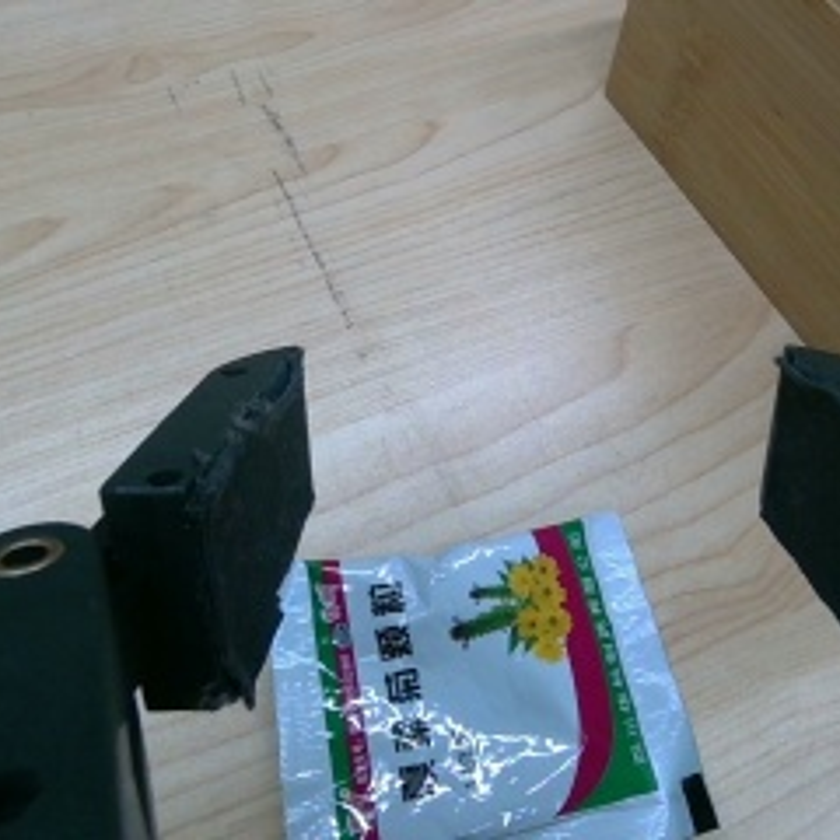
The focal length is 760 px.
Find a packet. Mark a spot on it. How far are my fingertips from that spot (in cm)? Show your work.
Where the fingertips would meet: pixel (558, 434), depth ≈ 11.2 cm
Packet: pixel (481, 712), depth ≈ 15.0 cm
Forward = object depth - fingertip depth = 15.0 - 11.2 = 3.8 cm
Right of the fingertips ≈ -1.2 cm
Down from the fingertips ≈ 5.6 cm
Total distance = √(forward² + right² + down²) = √(3.8² + (-1.2)² + 5.6²) = 6.9 cm
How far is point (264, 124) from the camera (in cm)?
23.8
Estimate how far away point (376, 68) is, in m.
0.256
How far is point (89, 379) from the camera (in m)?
0.188
